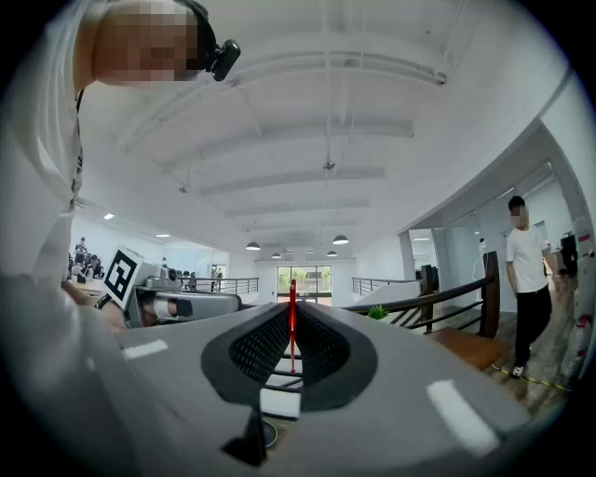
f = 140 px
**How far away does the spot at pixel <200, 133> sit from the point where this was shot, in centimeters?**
Roughly 215.5 cm

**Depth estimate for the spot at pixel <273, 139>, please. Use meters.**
Roughly 2.377 m

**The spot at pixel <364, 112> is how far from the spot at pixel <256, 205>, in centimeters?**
Roughly 434.9 cm

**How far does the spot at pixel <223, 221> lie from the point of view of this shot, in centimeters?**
Roughly 560.1 cm

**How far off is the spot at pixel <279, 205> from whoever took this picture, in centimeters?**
Roughly 525.7 cm

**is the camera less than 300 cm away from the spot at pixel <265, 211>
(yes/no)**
No

